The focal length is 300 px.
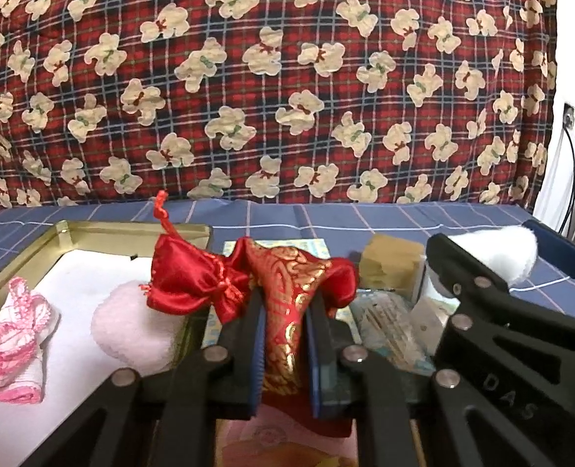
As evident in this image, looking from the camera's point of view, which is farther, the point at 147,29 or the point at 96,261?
the point at 147,29

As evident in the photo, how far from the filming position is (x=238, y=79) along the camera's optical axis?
0.40m

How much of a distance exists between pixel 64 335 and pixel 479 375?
273mm

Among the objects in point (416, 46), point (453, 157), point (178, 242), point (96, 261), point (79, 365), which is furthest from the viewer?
point (453, 157)

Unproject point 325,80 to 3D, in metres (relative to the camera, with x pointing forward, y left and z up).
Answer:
(0.422, -0.059, 0.236)

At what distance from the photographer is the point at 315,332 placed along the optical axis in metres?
0.09

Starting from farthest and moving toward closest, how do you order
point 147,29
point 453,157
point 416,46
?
1. point 453,157
2. point 416,46
3. point 147,29

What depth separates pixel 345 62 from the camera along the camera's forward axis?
0.41m

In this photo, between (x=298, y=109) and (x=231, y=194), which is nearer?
(x=298, y=109)

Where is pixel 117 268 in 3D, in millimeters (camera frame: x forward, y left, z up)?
(282, 180, -39)

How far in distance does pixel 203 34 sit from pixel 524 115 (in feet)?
2.24

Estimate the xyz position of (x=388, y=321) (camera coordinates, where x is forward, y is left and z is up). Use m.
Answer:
(0.213, -0.077, -0.067)

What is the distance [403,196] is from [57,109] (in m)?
0.65

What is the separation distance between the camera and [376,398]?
6.0 centimetres

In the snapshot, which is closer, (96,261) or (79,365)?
(79,365)

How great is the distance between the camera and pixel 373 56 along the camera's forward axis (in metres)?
0.41

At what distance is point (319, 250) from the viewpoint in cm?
25.2

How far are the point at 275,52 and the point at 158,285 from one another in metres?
0.40

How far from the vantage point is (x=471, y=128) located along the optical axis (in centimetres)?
48.4

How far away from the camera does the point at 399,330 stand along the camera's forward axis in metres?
0.20

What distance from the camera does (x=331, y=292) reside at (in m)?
0.12

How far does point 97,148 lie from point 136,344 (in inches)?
14.92

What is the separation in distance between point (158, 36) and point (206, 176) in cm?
23.9
